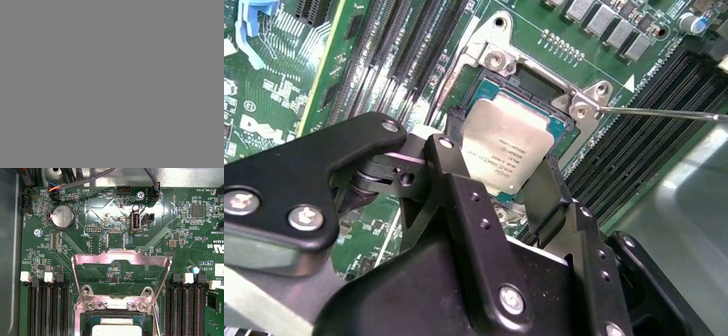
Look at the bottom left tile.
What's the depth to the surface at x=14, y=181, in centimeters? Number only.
15
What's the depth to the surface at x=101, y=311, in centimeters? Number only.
15
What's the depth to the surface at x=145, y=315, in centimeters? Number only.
15
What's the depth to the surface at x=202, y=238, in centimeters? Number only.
16
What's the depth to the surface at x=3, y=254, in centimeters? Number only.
14
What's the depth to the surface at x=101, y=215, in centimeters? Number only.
16
